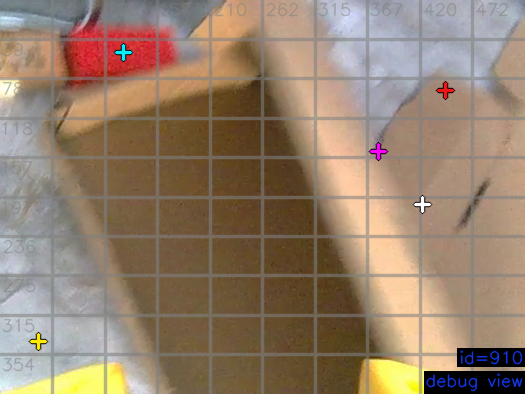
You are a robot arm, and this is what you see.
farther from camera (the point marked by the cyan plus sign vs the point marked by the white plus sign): point marked by the white plus sign
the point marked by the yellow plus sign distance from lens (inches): 10.2
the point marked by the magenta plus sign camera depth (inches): 16.5
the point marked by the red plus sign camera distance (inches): 18.1
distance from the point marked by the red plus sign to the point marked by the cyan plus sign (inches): 11.6
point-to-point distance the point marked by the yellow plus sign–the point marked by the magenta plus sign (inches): 11.2
